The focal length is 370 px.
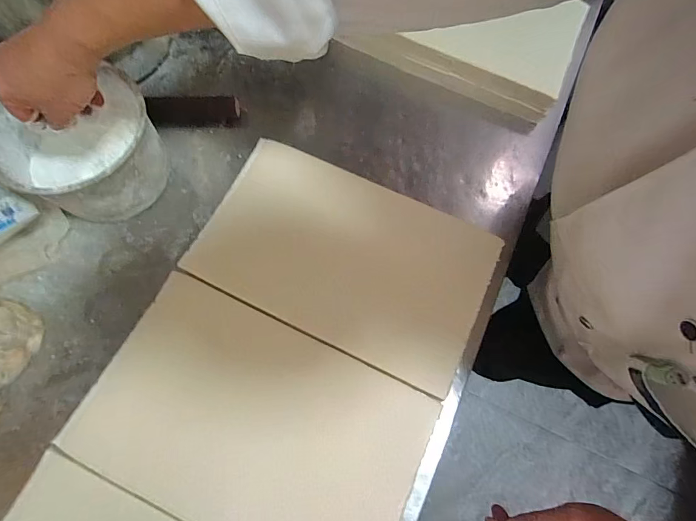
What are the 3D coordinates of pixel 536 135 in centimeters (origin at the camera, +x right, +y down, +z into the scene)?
(25.8, -17.1, 51.2)

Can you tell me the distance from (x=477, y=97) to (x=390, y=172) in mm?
166

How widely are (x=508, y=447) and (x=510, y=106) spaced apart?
1013 mm

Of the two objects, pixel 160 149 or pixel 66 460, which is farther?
pixel 160 149

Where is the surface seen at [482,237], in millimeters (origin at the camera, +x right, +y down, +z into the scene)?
(157, -27, 437)

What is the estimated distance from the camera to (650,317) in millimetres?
263

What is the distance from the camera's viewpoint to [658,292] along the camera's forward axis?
0.25m

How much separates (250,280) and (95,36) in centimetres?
23.8

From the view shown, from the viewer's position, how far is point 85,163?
17.07 inches

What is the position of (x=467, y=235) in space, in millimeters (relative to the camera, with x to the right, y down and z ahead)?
(139, -29, 439)

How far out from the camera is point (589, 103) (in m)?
0.24

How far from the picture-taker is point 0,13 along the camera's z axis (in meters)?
0.38

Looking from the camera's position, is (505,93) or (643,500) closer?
(505,93)

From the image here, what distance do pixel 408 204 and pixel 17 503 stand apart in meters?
0.48

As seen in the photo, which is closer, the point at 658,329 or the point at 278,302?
the point at 658,329

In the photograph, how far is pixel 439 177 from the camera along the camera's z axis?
1.584 ft

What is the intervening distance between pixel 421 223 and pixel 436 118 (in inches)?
6.64

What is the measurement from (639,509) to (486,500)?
42.3 cm

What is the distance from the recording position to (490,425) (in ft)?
3.72

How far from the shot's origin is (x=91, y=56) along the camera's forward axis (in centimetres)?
29.2

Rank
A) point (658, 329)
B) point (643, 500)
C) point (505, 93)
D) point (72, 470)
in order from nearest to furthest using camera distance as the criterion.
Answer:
point (658, 329)
point (72, 470)
point (505, 93)
point (643, 500)

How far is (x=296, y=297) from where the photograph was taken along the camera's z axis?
0.41 m

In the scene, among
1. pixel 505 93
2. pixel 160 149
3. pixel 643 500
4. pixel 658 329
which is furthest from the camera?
pixel 643 500
